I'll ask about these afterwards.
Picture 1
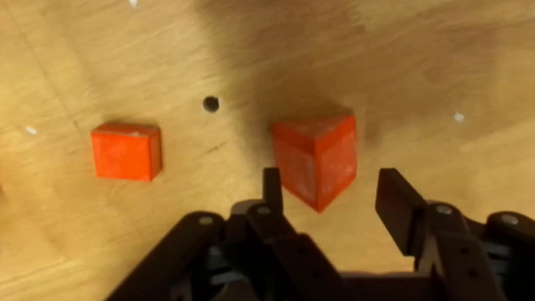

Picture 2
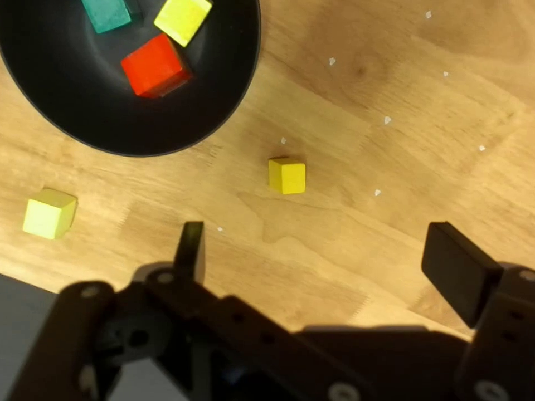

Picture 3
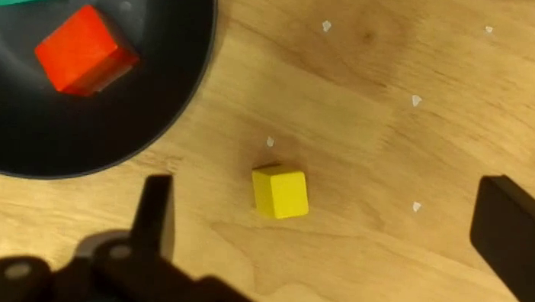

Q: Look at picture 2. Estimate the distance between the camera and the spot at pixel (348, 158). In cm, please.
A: 37.8 cm
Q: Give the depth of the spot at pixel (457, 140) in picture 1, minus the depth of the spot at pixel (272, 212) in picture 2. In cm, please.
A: -19.3 cm
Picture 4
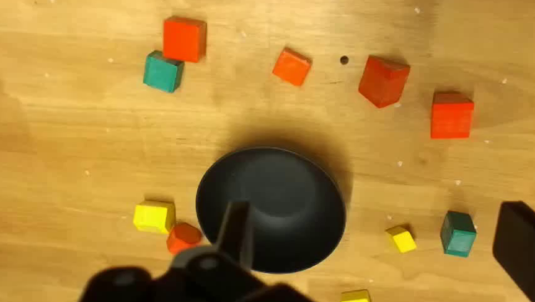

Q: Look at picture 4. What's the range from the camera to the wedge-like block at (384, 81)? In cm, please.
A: 45.1 cm
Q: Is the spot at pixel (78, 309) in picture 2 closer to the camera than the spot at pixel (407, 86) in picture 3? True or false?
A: True
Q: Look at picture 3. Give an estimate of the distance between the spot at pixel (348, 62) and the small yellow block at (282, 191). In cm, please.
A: 8.6 cm
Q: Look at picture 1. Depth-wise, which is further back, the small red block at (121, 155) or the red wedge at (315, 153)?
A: The small red block
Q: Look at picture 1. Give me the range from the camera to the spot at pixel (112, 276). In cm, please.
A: 25.7 cm
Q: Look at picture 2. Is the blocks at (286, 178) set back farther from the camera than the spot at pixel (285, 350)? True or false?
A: True
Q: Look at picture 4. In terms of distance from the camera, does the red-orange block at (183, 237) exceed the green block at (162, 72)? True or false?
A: True
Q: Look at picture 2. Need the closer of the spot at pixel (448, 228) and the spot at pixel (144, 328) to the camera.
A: The spot at pixel (144, 328)
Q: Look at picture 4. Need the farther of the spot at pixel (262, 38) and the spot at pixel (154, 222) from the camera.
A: The spot at pixel (154, 222)
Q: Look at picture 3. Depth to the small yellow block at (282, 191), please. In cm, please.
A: 33.6 cm
